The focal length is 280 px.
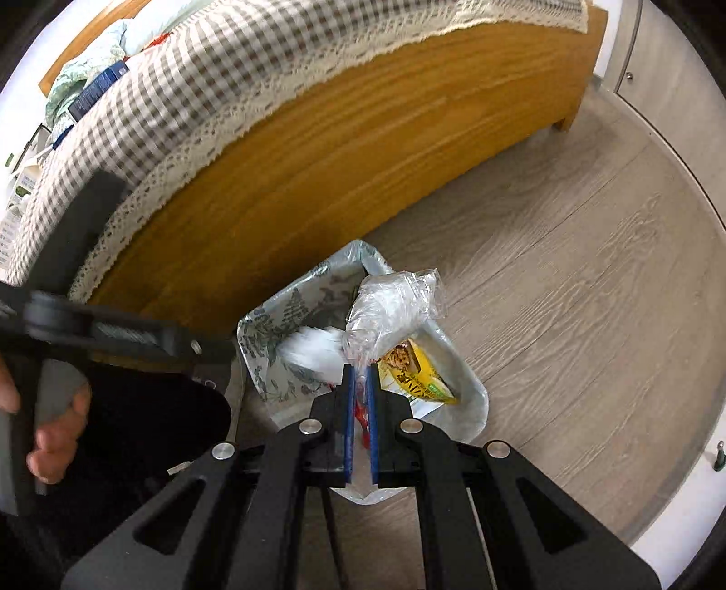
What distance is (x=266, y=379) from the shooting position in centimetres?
32.2

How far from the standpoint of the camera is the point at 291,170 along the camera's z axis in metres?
0.24

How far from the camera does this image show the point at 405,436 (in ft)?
0.24

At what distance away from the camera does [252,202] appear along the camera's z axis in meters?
0.25

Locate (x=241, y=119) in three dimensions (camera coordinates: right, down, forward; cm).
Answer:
(-9.2, -13.7, 16.4)

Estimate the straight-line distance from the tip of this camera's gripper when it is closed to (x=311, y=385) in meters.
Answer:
0.29

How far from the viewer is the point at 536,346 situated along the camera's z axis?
0.37 m

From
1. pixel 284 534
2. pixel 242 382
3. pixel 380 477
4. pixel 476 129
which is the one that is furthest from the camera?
pixel 242 382

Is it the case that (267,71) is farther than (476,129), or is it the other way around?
(476,129)

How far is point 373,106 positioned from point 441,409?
371 millimetres

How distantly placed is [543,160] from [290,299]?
577 millimetres

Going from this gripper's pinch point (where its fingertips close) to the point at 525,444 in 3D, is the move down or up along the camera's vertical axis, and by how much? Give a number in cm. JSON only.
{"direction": "down", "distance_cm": 18.1}

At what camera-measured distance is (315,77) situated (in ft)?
0.54

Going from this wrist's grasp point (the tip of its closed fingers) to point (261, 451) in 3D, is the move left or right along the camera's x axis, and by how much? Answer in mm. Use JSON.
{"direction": "left", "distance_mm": 31}

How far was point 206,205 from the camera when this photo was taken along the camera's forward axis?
0.698 feet

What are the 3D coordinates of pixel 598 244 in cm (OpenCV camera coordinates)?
(45.2, -10.9, 38.6)

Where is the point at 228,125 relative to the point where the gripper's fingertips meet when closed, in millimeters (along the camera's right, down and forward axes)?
(-102, -169, 34)

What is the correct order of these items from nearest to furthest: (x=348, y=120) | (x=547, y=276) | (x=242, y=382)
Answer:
(x=348, y=120), (x=547, y=276), (x=242, y=382)

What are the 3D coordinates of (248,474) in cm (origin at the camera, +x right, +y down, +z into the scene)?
(-3.2, 4.8, 6.2)

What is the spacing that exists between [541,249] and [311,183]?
389mm

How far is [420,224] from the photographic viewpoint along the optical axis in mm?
461

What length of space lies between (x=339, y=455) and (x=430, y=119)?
0.33m

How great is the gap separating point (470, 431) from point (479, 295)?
21.4 centimetres

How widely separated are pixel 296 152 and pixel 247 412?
1.504ft

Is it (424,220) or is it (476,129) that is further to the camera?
(424,220)

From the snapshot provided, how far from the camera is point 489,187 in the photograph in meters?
0.46
